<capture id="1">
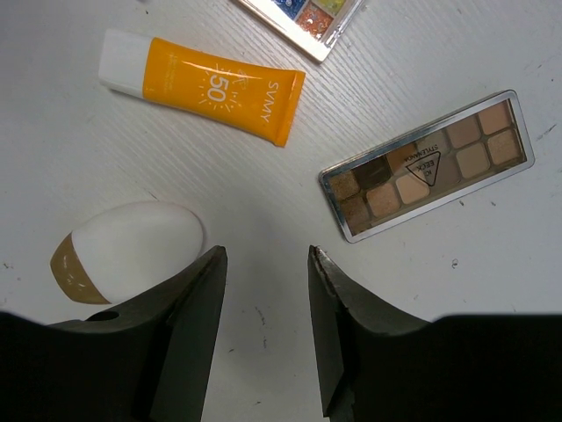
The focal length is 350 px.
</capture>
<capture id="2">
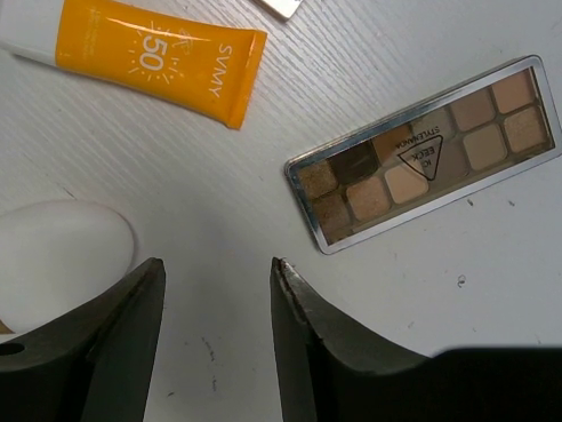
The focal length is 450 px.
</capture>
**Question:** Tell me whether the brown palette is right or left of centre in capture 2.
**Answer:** Right.

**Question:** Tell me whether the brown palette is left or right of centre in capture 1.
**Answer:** Right.

